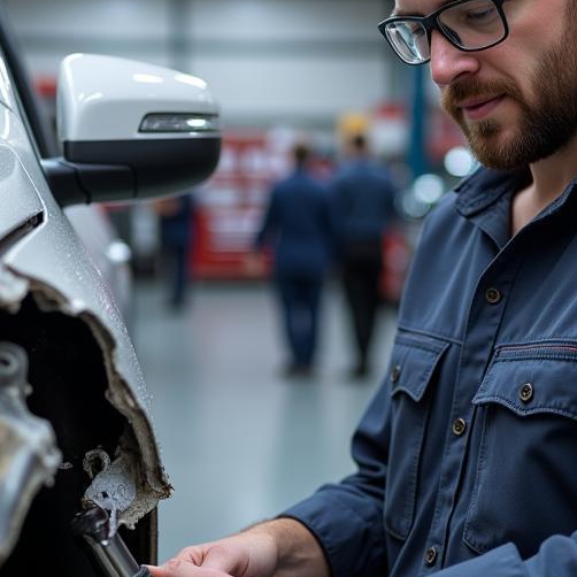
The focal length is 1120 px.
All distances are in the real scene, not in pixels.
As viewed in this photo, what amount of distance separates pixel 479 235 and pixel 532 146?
18cm

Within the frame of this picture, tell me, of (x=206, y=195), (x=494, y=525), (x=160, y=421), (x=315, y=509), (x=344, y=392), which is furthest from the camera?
(x=206, y=195)

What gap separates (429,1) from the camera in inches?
48.8

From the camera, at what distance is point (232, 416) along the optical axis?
5782 mm

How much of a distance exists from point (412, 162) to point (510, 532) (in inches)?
378

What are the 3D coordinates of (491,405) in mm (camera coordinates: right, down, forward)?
(215, 124, 1185)

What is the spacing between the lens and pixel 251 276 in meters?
15.8

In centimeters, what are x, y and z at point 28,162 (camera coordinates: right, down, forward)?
(-27, -13, 117)

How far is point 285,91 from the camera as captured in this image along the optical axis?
17299 mm

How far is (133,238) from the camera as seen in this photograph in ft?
48.2

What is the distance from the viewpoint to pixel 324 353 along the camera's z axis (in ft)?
28.7

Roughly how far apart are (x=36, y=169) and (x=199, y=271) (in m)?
14.5

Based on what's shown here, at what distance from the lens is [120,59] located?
4.65ft

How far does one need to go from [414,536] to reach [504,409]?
22cm

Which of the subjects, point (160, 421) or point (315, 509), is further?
point (160, 421)

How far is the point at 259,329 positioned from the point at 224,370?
9.40 ft

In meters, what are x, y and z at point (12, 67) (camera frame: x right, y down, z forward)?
(-0.46, -0.37, 1.86)

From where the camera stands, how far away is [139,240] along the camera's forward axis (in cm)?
1566

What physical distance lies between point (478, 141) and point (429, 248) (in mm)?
273

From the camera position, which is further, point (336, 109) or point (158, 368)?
point (336, 109)

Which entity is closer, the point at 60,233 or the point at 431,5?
the point at 60,233

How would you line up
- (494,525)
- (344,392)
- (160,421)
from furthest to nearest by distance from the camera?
1. (344,392)
2. (160,421)
3. (494,525)

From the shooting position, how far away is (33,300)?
85cm
